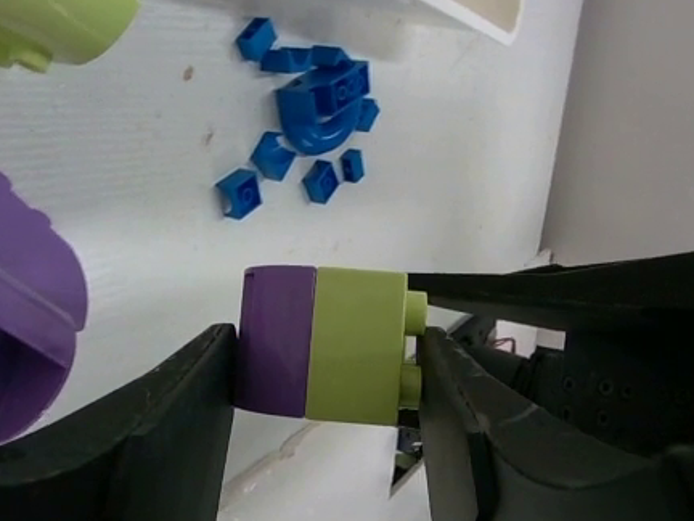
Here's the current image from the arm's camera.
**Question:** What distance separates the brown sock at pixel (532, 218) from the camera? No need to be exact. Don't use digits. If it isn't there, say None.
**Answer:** None

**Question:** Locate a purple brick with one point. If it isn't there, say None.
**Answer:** (275, 343)

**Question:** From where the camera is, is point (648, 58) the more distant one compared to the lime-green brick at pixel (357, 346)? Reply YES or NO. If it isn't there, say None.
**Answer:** YES

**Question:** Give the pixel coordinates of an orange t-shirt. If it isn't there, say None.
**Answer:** None

